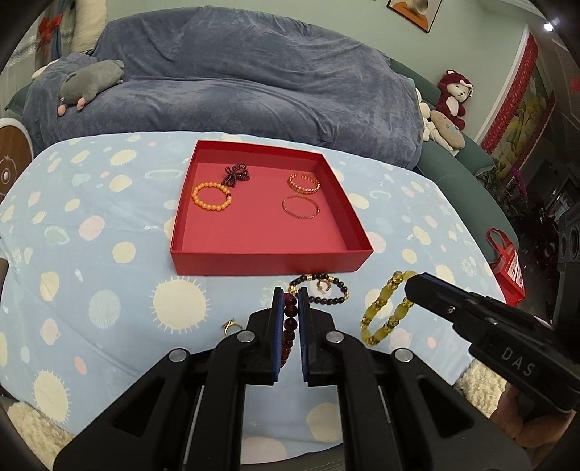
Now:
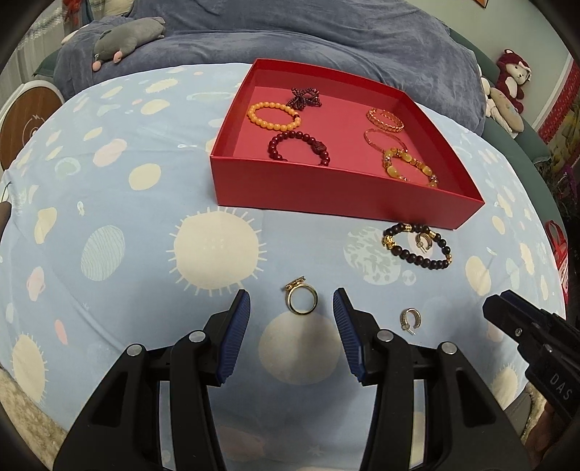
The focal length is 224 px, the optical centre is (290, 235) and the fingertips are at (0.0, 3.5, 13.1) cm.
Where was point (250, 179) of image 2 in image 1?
[195, 262]
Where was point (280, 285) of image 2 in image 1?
[220, 324]
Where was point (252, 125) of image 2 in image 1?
[195, 206]
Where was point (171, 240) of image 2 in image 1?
[151, 300]
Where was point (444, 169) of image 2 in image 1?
[348, 224]
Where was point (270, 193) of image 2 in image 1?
[209, 268]
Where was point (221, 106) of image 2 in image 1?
[172, 186]
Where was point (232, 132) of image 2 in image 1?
[181, 221]
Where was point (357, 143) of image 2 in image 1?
[275, 213]
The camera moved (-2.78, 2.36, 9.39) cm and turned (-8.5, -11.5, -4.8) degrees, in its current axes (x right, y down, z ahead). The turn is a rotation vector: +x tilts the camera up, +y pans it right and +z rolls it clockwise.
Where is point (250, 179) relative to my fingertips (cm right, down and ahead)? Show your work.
Same point in image 1: (195, 262)
Lens distortion: too large to triangulate
Depth: about 13.8 cm
Right of the camera: about -2.6 cm
Down from the camera: about -3.6 cm
From the fingertips = (right, down, depth) - fingertips = (-2.6, -3.6, 13.8) - (0.0, 3.5, 13.1) = (-2.6, -7.1, 0.7) cm
Between the fingers? no
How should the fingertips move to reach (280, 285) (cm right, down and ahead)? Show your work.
Same point in image 1: (220, 324)
Lens distortion: too large to triangulate
Depth: about 14.0 cm
Right of the camera = (x - centre x) * depth / focal length = (280 - 290) * 14.0 / 224 = -0.6 cm
Down from the camera = (y - centre y) * depth / focal length = (285 - 235) * 14.0 / 224 = 3.1 cm
From the fingertips = (right, down, depth) - fingertips = (-0.6, 3.1, 14.0) - (0.0, 3.5, 13.1) = (-0.6, -0.4, 0.9) cm
Between the fingers? maybe
